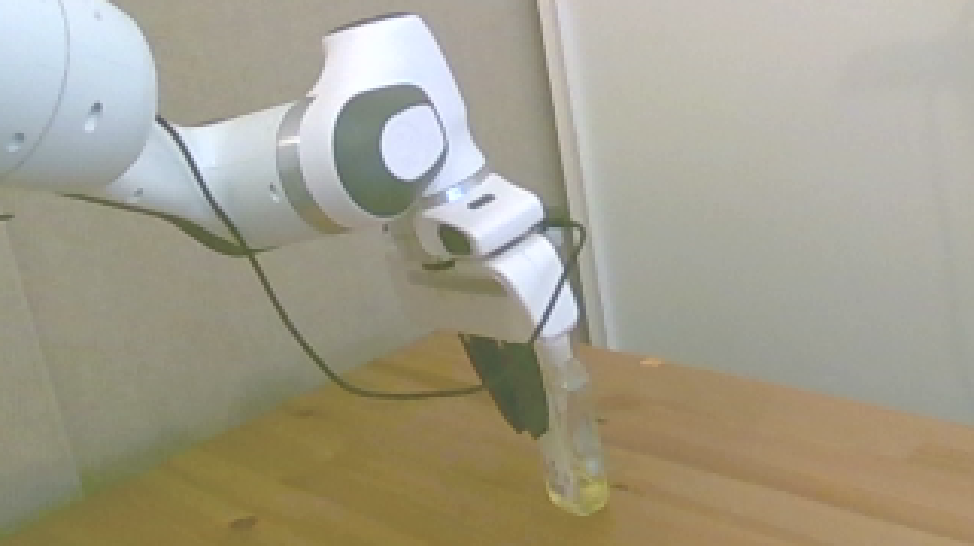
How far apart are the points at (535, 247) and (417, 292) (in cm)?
16.0
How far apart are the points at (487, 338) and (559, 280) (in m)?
0.125
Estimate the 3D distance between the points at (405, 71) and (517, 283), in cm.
16.7
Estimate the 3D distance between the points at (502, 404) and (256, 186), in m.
0.286
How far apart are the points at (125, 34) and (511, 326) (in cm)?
36.8
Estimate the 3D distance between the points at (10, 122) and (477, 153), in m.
0.381
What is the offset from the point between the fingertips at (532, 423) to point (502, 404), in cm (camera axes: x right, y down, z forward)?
-2.4, -1.5, -0.1
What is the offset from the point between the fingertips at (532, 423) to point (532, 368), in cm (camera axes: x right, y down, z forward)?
0.3, -5.0, -3.9
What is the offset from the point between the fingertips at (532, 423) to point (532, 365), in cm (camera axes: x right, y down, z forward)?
0.4, -5.2, -3.9
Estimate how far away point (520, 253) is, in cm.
85.0
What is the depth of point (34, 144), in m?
0.566
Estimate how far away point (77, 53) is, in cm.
57.0
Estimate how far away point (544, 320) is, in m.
0.850
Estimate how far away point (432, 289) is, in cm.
94.8
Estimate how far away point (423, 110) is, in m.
0.813
